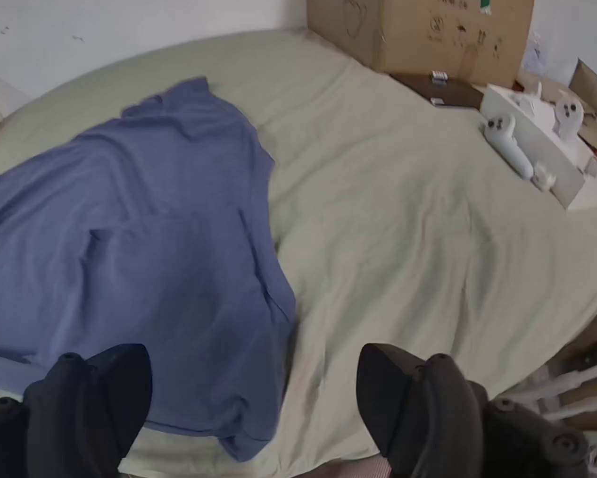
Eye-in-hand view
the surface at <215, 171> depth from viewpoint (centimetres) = 29.1
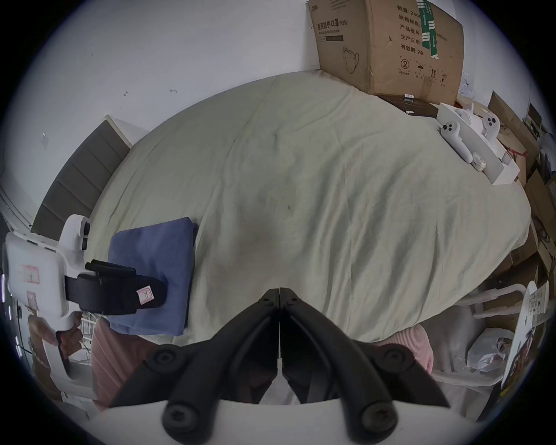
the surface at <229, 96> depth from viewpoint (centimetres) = 63.6
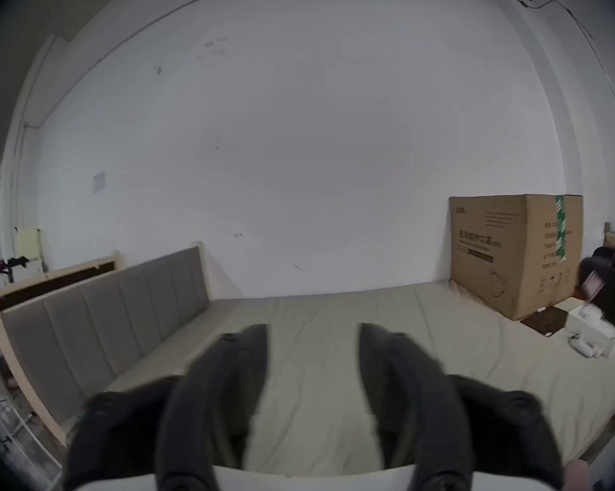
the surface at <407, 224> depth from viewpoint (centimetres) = 113.7
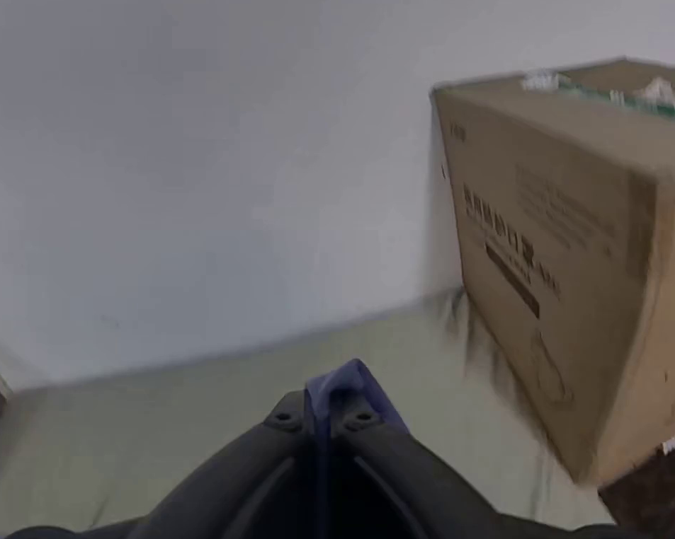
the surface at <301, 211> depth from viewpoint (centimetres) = 87.6
